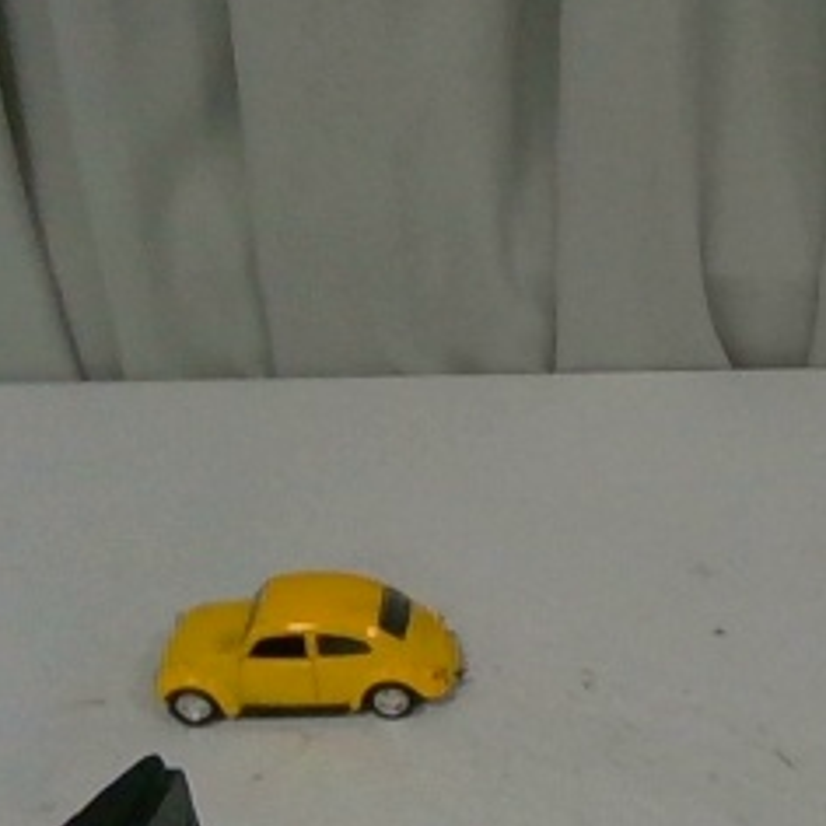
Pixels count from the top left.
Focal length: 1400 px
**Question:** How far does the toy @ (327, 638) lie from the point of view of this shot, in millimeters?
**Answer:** approximately 458 mm

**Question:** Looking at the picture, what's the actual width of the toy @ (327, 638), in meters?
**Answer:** approximately 0.047 m

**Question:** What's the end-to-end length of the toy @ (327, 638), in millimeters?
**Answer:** approximately 99 mm

